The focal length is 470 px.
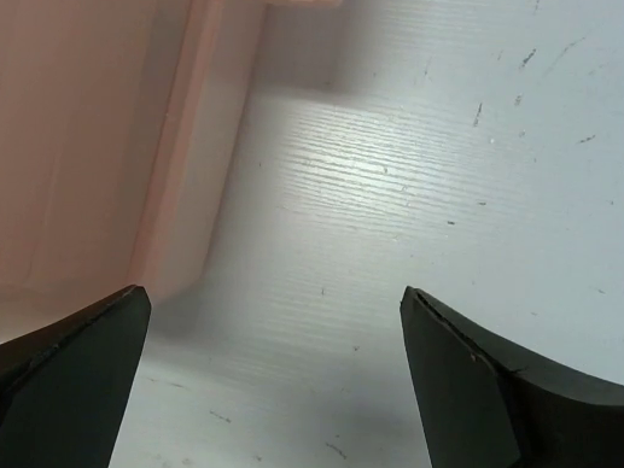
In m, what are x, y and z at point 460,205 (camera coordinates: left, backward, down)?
(-0.091, -0.296, -0.017)

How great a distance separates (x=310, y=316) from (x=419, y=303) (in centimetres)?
17.5

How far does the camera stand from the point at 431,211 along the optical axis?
29.8 cm

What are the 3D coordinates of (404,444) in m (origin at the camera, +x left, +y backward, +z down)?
(-0.058, -0.294, 0.132)

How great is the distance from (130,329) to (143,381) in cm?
20.7

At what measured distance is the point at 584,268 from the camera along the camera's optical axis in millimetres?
285

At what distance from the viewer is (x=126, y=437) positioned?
1.043 ft

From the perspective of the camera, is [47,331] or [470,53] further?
[470,53]

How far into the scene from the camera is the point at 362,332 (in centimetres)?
29.9

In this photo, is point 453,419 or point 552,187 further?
point 552,187

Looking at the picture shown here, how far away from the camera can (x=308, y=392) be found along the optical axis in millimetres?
302

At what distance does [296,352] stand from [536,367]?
9.02 inches

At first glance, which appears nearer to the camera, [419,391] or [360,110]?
[419,391]

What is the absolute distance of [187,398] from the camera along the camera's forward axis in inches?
12.33

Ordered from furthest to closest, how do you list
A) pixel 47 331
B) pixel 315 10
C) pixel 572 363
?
pixel 315 10 → pixel 572 363 → pixel 47 331

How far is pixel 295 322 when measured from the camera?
305 mm

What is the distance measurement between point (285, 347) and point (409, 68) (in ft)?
0.641

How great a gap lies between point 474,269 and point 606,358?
3.59 inches

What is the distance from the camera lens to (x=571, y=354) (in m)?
0.284

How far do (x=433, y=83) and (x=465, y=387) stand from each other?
0.242m

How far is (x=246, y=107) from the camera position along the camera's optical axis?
31.5 cm

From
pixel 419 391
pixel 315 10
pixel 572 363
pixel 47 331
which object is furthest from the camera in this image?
pixel 315 10

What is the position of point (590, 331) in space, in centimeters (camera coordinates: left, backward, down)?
(-16.5, -28.3, 5.8)
